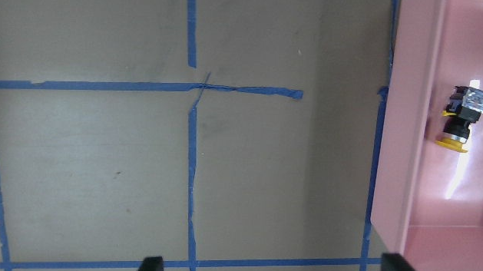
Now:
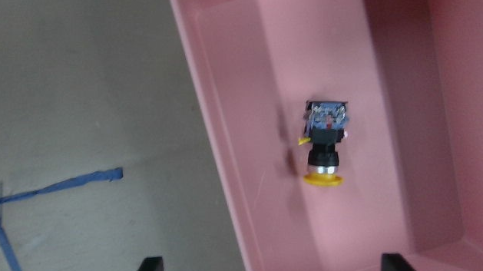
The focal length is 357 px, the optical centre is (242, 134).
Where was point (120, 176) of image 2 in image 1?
[300, 98]
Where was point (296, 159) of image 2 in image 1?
[431, 126]
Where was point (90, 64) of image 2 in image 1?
[313, 4]
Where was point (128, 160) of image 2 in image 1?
[310, 87]
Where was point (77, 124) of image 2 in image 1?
[285, 47]
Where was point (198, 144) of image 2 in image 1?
[366, 92]
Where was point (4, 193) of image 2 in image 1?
[208, 81]
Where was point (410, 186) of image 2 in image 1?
out of view
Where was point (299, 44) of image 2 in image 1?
[468, 42]
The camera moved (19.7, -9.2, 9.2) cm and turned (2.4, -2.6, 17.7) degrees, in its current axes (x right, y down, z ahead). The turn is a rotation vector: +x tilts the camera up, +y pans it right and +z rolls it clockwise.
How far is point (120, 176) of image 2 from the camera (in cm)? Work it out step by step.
In image 1: (300, 98)
Lens distortion: small
With the camera's turn undone = (300, 98) rotated by (-2.4, 2.6, -17.7) degrees = (305, 94)
Parallax in x = 305 − 120 = 185 px
Pixels from centre = 305 − 242 = 63 px
Depth = (focal length × move right − pixels from centre × move ahead) / parallax = (357 × 19.7 − 63 × 9.2) / 185 = (7032.9 − 579.6) / 185 = 6453.3 / 185 = 34.9 cm
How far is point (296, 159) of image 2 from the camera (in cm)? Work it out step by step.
In image 1: (431, 126)
Lens distortion: small
With the camera's turn undone = (431, 126) rotated by (-2.4, 2.6, -17.7) degrees = (442, 80)
Parallax in x = 442 − 296 = 146 px
Pixels from centre = 442 − 242 = 200 px
Depth = (focal length × move right − pixels from centre × move ahead) / parallax = (357 × 19.7 − 200 × 9.2) / 146 = (7032.9 − 1840) / 146 = 5192.9 / 146 = 35.6 cm
